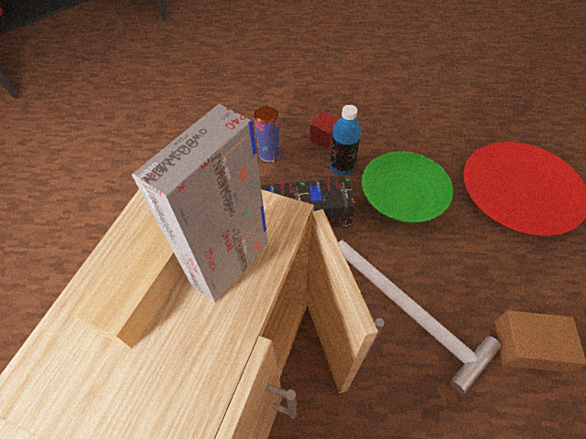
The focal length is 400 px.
**which is deeper the box at (209, 198) or the bowl at (406, 187)
a: the bowl b: the box**
a

**What distance is the point at (310, 379) from the camera at?
a: 678mm b: 1259mm c: 365mm**
a

**Of the point at (50, 346) and the block at (322, 130), which one is farther from the camera?
a: the point at (50, 346) b: the block at (322, 130)**
b

**Depth reading at the point at (153, 329)?
a: 408mm b: 233mm c: 133mm**
a

**Let me know the depth of the point at (400, 302).
a: 1510mm b: 3122mm c: 731mm**
c

**Less than 350mm from the camera: is that where the point at (510, 413) is?
a: Yes b: No**
b

**Find the distance between the point at (526, 189) and the camera.
a: 893mm b: 408mm**
a

